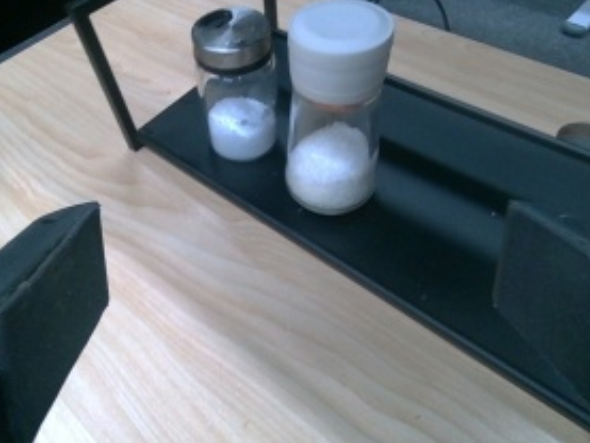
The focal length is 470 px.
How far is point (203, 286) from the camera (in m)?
0.320
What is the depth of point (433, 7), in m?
1.687
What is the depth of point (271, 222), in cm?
32.9
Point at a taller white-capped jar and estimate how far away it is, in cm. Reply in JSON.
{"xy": [333, 103], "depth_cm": 25.5}
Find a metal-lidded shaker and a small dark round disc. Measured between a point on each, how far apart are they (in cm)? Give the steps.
Metal-lidded shaker: pixel (235, 84), depth ~ 31.3 cm
Small dark round disc: pixel (588, 137), depth ~ 37.8 cm
Gap across the image ~ 28.8 cm
Depth gap = 37.8 - 31.3 = 6.5 cm
Straight-line distance = sqrt(gap across the image**2 + depth gap**2) = sqrt(28.8**2 + 6.5**2) = 29.5 cm
